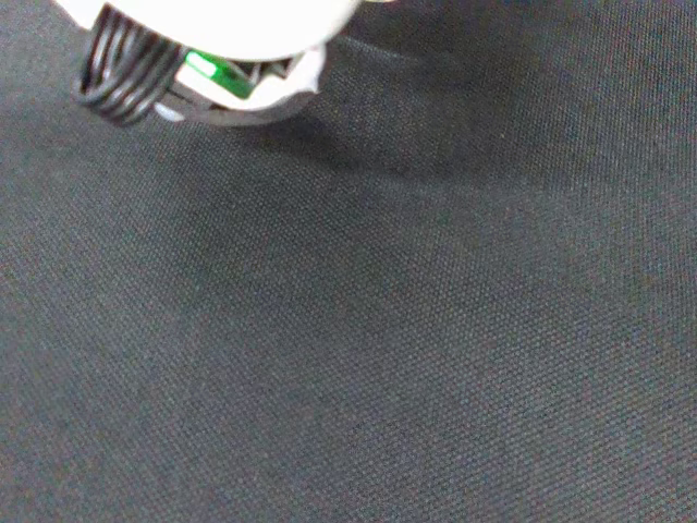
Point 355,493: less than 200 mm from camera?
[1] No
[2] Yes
[2] Yes

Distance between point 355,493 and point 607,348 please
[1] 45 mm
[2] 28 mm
[1] 45 mm

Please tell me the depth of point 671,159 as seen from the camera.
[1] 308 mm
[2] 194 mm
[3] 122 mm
[3] 122 mm

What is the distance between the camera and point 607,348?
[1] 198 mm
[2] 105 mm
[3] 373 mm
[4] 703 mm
[2] 105 mm

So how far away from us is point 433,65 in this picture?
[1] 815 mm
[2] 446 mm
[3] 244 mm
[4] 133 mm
[4] 133 mm

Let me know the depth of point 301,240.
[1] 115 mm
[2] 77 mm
[1] 115 mm

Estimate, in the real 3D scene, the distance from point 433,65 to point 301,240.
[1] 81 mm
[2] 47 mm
[2] 47 mm

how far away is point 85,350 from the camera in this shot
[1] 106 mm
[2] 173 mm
[1] 106 mm

